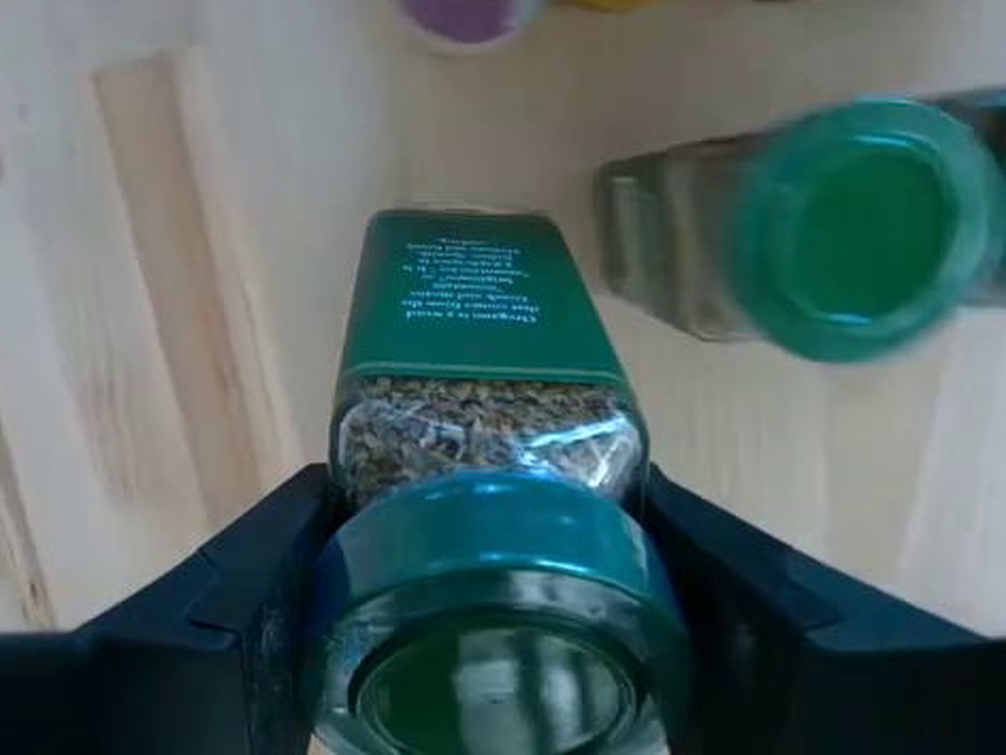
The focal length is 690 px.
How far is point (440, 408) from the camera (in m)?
0.085
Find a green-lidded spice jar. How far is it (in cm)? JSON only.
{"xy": [501, 638], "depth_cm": 6.8}
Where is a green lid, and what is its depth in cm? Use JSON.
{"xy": [870, 203], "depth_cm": 11.5}
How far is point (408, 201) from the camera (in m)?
0.264
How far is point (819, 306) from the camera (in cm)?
12.0
